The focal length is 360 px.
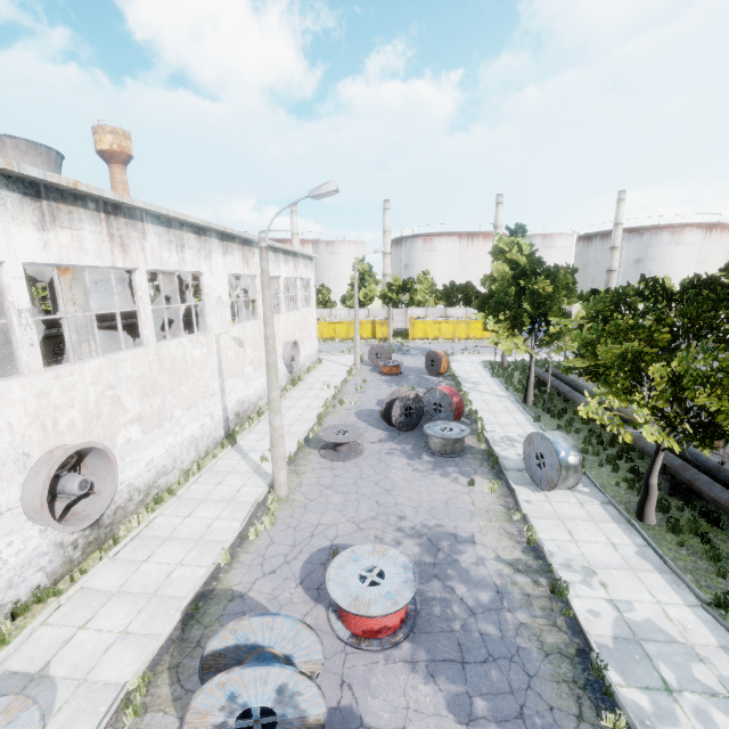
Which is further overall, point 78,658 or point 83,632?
point 83,632

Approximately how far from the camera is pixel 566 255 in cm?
7862

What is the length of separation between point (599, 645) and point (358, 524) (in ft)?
21.2

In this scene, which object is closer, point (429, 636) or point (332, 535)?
point (429, 636)

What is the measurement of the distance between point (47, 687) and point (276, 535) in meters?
5.38

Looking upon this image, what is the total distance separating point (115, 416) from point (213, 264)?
27.2ft

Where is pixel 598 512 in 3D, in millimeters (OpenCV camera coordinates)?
(7626, 4806, 11875)

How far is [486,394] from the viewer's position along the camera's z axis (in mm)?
24453

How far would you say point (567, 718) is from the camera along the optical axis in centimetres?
630

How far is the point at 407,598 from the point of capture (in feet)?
25.2

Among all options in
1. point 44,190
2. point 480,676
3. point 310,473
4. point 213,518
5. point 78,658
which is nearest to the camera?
point 480,676

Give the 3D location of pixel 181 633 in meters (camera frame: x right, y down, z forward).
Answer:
(-3.99, 5.88, 7.95)

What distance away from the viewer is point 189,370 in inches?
587

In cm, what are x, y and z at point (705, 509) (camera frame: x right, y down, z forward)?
(1114, 474, 1190)

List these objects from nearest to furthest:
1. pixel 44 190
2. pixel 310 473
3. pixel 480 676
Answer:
1. pixel 480 676
2. pixel 44 190
3. pixel 310 473

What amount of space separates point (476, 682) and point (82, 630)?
332 inches

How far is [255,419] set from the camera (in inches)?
812

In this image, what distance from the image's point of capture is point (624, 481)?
13.6 meters

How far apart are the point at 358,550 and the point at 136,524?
24.8 feet

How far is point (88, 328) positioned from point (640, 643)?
1848 centimetres

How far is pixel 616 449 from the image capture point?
16234 mm

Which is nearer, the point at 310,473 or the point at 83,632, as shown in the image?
the point at 83,632

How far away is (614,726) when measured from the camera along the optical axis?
605 centimetres
